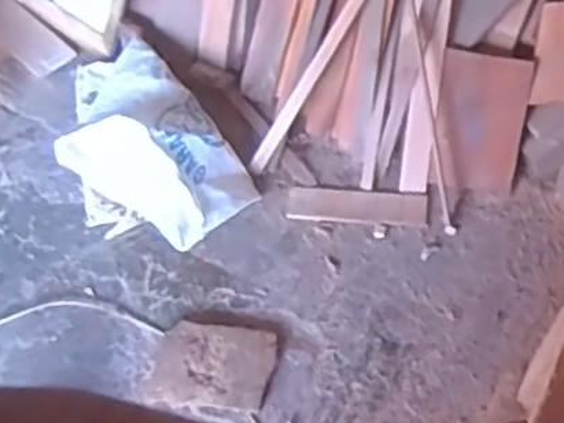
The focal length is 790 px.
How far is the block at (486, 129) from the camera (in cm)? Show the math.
Edge pixels: (491, 54), (470, 190)
Real size ≈ 30.1 cm
Size in the image = √((491 - 470)² + (190 - 54)²) = 138 px
Distance = focal length · real size / size in the image = 790 · 30.1 / 138 = 172.3 cm
